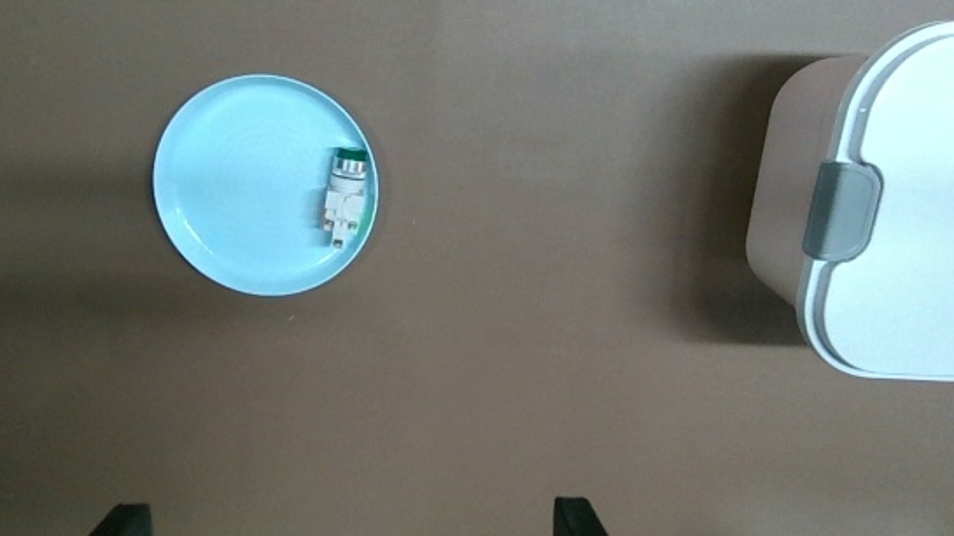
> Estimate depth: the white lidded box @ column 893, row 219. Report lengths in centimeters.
Somewhere near 43.6 centimeters.
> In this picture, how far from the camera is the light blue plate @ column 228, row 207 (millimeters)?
That's 577 millimeters.
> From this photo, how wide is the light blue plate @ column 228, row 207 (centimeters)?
roughly 18.5 centimeters
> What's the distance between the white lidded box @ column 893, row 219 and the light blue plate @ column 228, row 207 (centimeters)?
48.7 centimeters or so.
